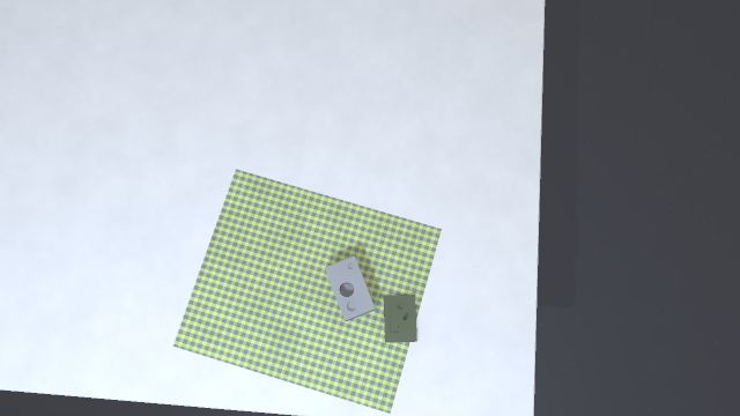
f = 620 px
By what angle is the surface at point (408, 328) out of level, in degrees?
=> 0 deg.
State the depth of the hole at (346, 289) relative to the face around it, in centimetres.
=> 2 cm.
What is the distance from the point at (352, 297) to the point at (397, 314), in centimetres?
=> 9 cm.
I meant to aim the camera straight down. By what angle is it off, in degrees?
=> 12 deg.
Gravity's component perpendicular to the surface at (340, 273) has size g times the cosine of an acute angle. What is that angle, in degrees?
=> 0 deg.
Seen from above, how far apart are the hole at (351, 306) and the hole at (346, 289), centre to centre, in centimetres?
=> 3 cm.
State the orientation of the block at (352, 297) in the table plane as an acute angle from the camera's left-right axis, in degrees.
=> 69 deg.
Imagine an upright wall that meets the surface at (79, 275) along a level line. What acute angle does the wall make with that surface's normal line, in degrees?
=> 0 deg.
